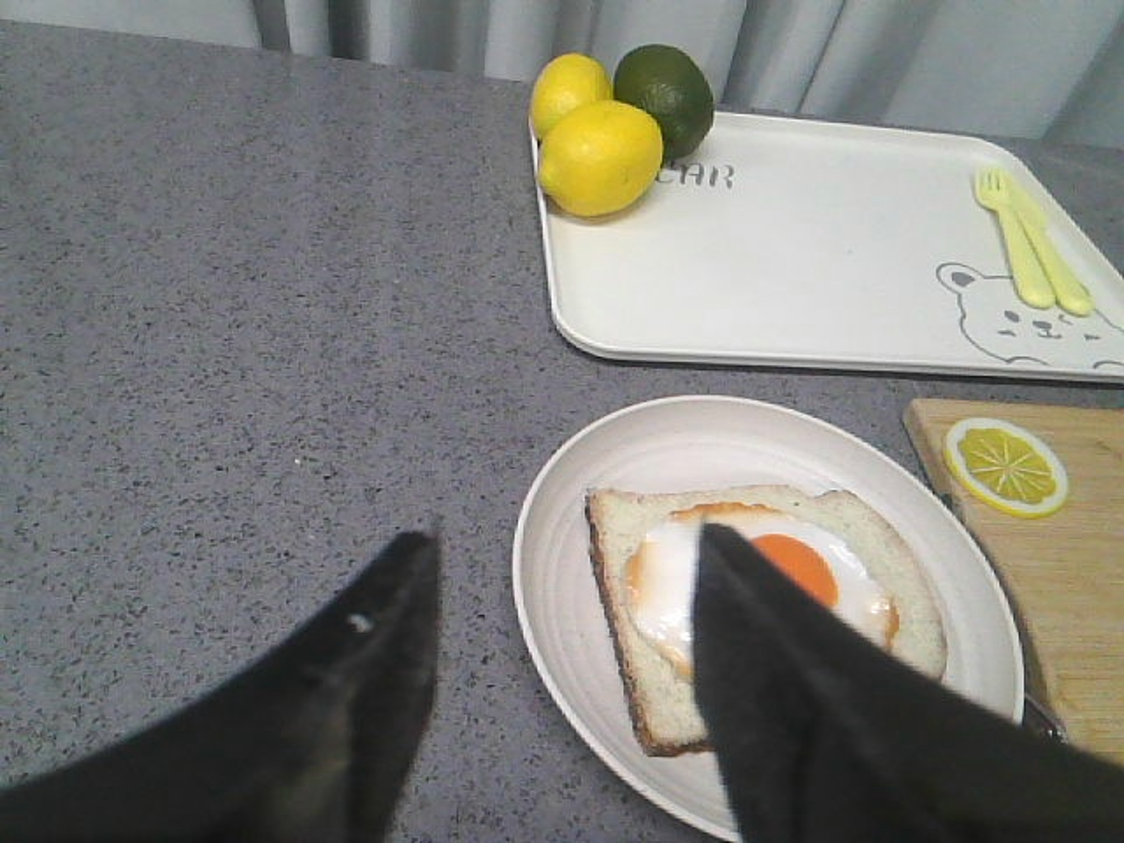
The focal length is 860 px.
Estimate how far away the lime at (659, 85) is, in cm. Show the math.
Physical size ~ 7.4 cm
Endpoints: (632, 52), (702, 137)
Apparent size = sqrt((702 - 632)**2 + (137 - 52)**2) = 110 px
Distance = focal length * physical size / apparent size = 860 * 7.4 / 110 = 57.9 cm
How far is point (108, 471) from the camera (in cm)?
35.7
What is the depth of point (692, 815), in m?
0.277
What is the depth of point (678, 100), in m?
0.553
